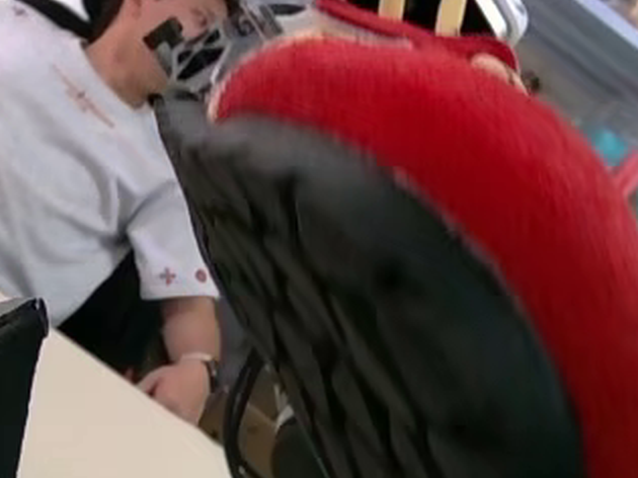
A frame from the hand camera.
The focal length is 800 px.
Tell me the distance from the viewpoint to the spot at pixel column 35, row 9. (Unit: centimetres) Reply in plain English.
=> Along the camera's viewing axis, the spot at pixel column 35, row 9 is 115.6 centimetres out.
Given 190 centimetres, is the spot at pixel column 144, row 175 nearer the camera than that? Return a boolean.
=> true
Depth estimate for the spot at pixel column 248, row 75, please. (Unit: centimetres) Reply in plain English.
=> In this image, the depth of the spot at pixel column 248, row 75 is roughly 9.4 centimetres.
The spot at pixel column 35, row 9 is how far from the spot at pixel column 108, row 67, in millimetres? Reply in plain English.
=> Measured in 3D, the distance from the spot at pixel column 108, row 67 to the spot at pixel column 35, row 9 is 156 millimetres.
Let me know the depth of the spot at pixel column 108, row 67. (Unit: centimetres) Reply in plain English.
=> Along the camera's viewing axis, the spot at pixel column 108, row 67 is 112.6 centimetres out.
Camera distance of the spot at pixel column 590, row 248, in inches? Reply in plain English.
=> The z-distance from the camera to the spot at pixel column 590, row 248 is 2.8 inches.
